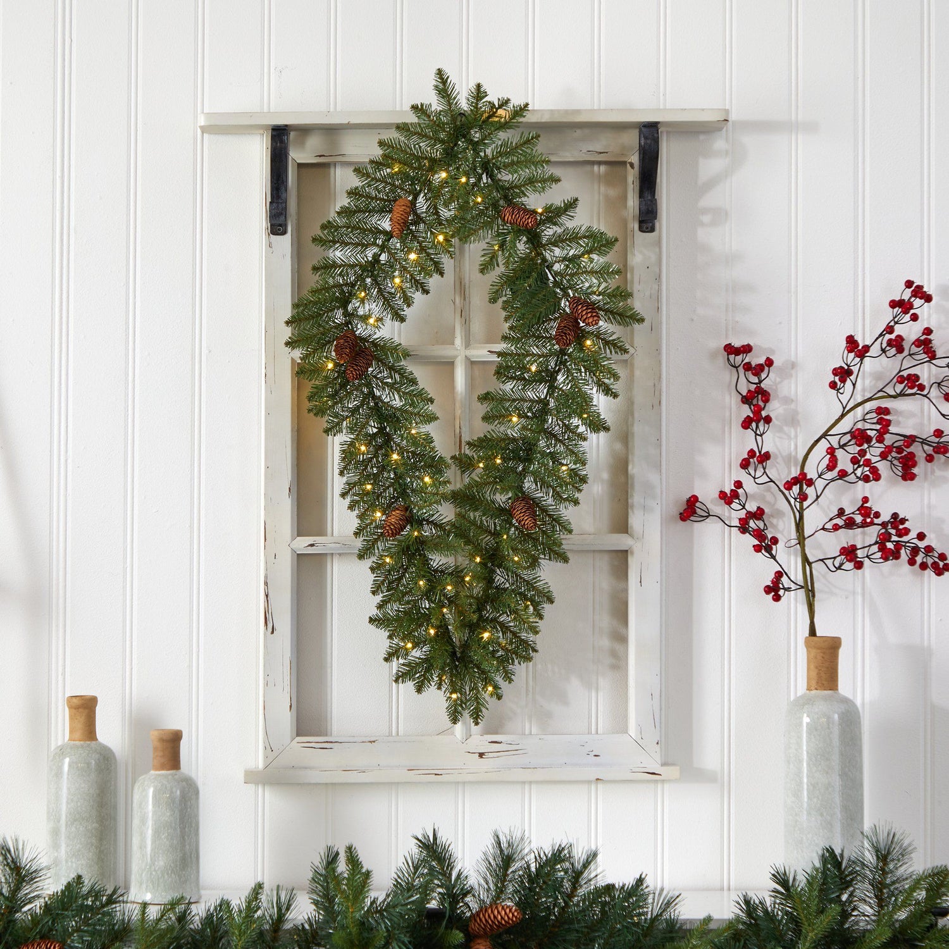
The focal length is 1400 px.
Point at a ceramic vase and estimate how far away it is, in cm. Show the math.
Pixel: (822, 763)
Edges: (808, 865), (825, 636)
Apparent size = √((825 - 808)² + (865 - 636)²) = 230 px
Actual size ≈ 30.7 cm
Distance from the camera = focal length · actual size / apparent size = 1400 · 30.7 / 230 = 186.9 cm
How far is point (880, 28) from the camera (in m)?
2.030
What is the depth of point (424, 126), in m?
1.912
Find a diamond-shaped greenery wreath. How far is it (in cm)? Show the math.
Pixel: (529, 412)
Edges: (440, 70), (458, 715)
Apparent size = √((458 - 440)² + (715 - 70)²) = 645 px
Actual size ≈ 87.4 cm
Distance from the camera = focal length · actual size / apparent size = 1400 · 87.4 / 645 = 189.7 cm
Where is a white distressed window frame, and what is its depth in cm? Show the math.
Pixel: (643, 489)
Edges: (457, 778), (533, 114)
Apparent size = √((533 - 457)² + (778 - 114)²) = 668 px
Actual size ≈ 94.6 cm
Distance from the camera = focal length · actual size / apparent size = 1400 · 94.6 / 668 = 198.3 cm
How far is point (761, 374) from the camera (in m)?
2.009
